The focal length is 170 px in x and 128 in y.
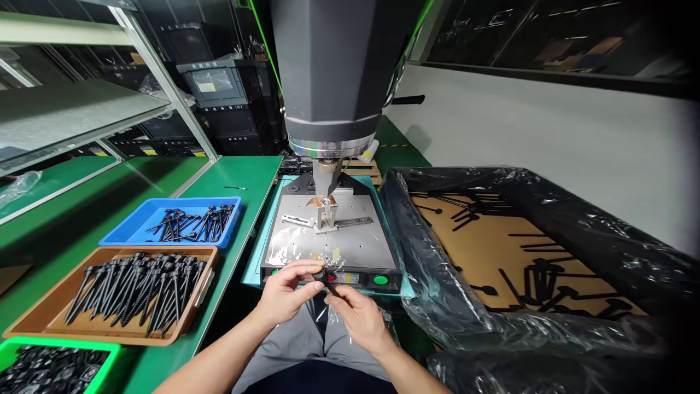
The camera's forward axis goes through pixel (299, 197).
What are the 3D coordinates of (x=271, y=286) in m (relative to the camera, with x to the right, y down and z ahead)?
(-0.044, 0.187, 0.272)

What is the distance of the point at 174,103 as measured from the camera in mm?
752

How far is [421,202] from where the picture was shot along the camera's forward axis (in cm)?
70.2

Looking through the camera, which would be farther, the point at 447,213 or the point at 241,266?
the point at 447,213

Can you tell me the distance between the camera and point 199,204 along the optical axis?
26.97 inches

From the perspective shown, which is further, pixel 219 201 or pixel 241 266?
pixel 219 201

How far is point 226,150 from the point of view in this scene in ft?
4.856

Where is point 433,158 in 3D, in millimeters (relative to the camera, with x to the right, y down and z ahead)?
(1644, -623, 2086)

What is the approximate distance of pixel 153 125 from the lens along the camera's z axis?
1287 millimetres

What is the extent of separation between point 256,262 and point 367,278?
35.5 centimetres

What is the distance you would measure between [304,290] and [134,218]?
0.704 metres

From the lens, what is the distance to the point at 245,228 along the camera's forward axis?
0.601 metres

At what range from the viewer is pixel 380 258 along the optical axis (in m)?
0.482

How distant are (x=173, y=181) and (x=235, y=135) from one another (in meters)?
0.672

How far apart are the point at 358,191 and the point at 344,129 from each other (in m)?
0.542

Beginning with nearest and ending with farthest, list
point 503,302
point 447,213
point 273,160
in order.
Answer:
point 503,302
point 447,213
point 273,160

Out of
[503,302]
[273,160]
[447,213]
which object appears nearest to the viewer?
[503,302]

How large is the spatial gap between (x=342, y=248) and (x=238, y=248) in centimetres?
32.6

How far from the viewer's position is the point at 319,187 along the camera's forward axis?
1.291ft

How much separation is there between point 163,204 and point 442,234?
1.065 metres

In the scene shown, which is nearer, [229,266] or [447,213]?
[229,266]

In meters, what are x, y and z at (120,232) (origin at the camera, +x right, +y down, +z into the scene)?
(-0.603, 0.157, 0.576)

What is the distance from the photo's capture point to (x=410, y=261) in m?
0.501
